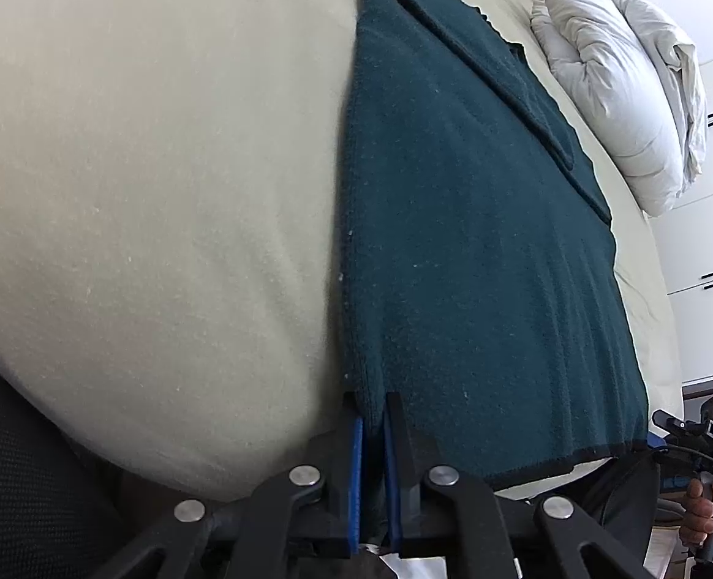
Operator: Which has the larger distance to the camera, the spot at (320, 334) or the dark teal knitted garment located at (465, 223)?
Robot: The dark teal knitted garment located at (465, 223), I'd say.
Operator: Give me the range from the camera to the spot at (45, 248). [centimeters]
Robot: Its depth is about 7.4 cm.
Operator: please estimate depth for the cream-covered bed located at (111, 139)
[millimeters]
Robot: 92 mm from the camera.
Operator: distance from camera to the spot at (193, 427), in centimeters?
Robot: Somewhere near 8.9 cm.
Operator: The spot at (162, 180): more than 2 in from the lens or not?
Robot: Yes.
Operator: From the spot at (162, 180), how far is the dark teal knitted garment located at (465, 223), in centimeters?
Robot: Roughly 14.1 cm in a straight line.
